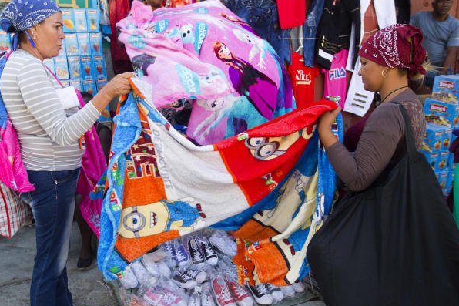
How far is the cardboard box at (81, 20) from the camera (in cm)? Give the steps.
Opposite edges: (79, 8), (82, 32)
Physical size parallel to the image plane ≈ 28.8 cm
Apparent size = sqrt((82 - 79)^2 + (32 - 8)^2) = 24 px
Focal length ≈ 390 px
Distance from the camera = focal length * physical size / apparent size = 390 * 28.8 / 24 = 468.0 cm
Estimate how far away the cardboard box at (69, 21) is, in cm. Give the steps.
Opposite edges: (67, 8), (69, 33)
Physical size parallel to the image plane ≈ 29.4 cm
Apparent size = sqrt((69 - 67)^2 + (33 - 8)^2) = 25 px
Distance from the camera = focal length * physical size / apparent size = 390 * 29.4 / 25 = 458.6 cm
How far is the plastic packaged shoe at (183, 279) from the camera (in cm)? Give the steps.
Opposite edges: (172, 277), (195, 277)
Physical size parallel to the image plane ≈ 17.9 cm
Apparent size = 195 - 172 = 23 px
Distance from the camera = focal length * physical size / apparent size = 390 * 17.9 / 23 = 303.5 cm
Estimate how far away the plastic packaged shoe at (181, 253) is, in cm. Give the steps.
Opposite edges: (177, 240), (185, 267)
Physical size parallel to the image plane ≈ 22.4 cm
Apparent size = sqrt((185 - 177)^2 + (267 - 240)^2) = 28 px
Distance from the camera = focal length * physical size / apparent size = 390 * 22.4 / 28 = 312.0 cm
